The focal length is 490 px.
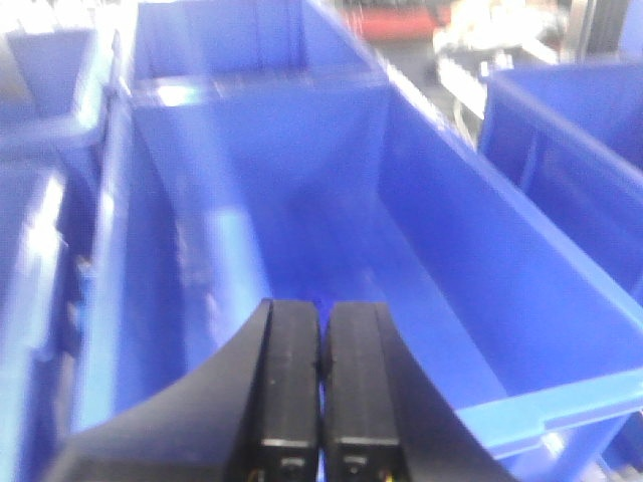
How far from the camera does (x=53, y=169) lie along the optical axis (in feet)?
1.538

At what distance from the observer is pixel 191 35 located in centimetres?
98.3

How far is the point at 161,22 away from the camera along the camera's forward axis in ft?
3.125

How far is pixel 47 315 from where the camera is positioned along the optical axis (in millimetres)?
327

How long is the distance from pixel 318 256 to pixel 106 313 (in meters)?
0.328

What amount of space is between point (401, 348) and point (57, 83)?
75.9 centimetres

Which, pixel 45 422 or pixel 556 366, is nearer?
pixel 45 422

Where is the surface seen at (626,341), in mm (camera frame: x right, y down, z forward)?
(204, 79, 322)

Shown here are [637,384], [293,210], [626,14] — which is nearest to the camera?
[637,384]

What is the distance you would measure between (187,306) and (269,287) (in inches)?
3.67

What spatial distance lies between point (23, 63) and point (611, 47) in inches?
50.02

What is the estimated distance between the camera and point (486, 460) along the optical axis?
68mm

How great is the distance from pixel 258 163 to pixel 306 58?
425 millimetres

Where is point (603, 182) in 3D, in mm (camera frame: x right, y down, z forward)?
(287, -36, 490)

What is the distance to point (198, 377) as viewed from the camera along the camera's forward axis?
0.085m

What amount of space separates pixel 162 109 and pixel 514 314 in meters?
0.432

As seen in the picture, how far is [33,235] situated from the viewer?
38.9cm

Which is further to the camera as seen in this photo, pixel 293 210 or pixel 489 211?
pixel 293 210

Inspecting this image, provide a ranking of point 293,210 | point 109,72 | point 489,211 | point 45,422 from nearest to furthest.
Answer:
1. point 45,422
2. point 489,211
3. point 109,72
4. point 293,210

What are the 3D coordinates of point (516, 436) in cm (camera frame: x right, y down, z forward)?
(10.7, 11.3, 26.0)

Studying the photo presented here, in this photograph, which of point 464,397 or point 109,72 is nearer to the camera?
point 464,397

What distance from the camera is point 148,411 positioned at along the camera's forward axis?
72 mm

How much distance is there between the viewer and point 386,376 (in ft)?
0.296
